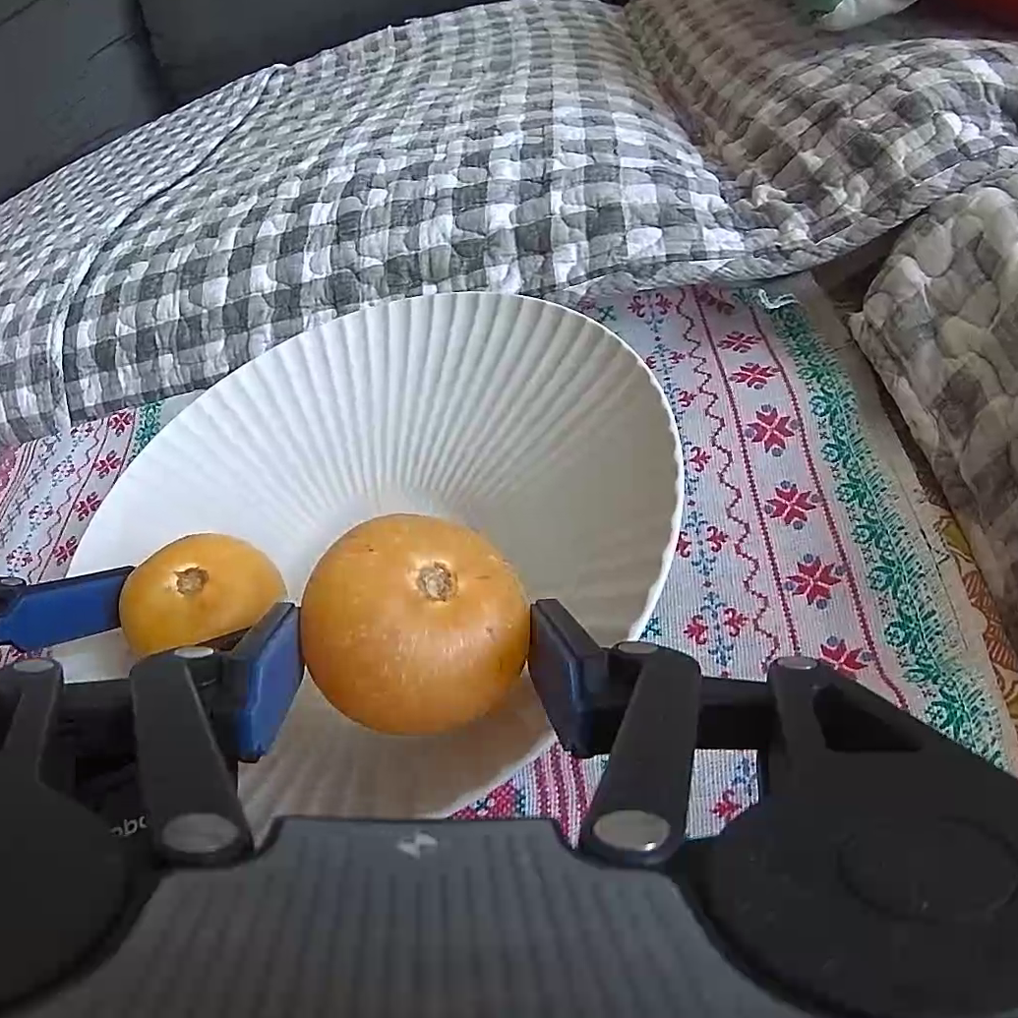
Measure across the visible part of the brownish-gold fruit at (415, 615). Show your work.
Physical size ≈ 4.3 cm
Edge pixels: (415, 514), (415, 734)
Apparent size = 734 - 514 = 220 px
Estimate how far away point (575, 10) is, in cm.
57.6
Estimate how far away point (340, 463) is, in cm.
27.8
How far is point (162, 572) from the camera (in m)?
0.202
